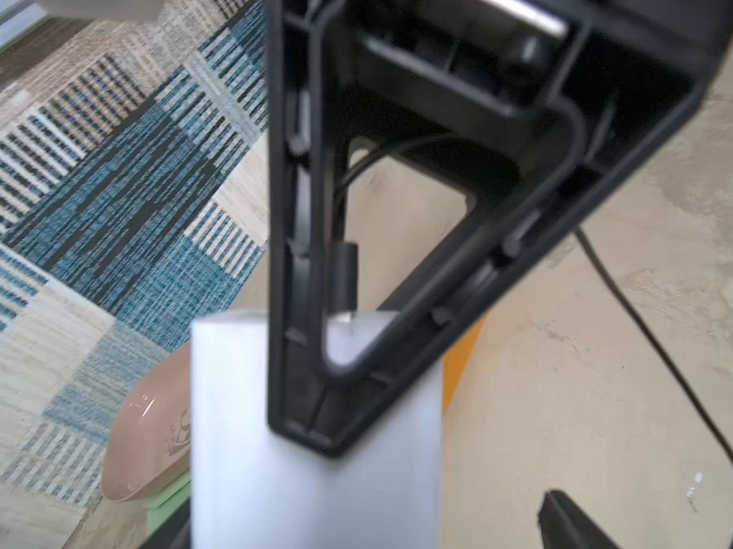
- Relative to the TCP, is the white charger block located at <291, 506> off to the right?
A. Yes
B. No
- B
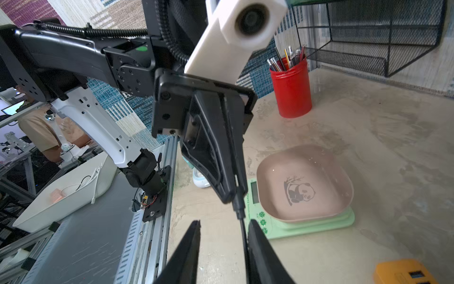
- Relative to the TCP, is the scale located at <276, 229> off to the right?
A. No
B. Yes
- B
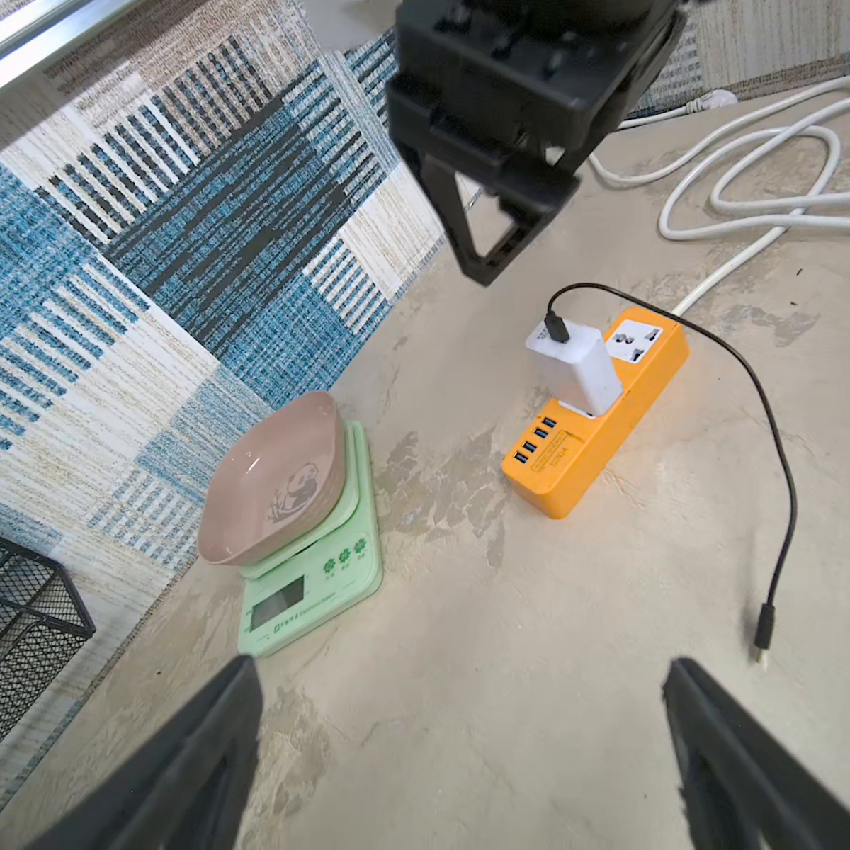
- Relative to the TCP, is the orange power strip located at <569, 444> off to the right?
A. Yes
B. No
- A
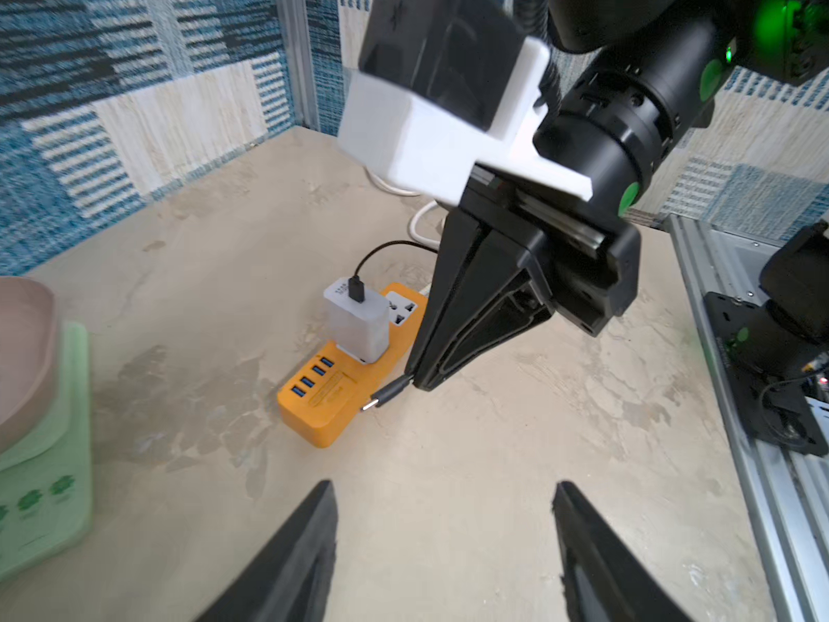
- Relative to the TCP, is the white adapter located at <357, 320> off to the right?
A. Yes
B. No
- B
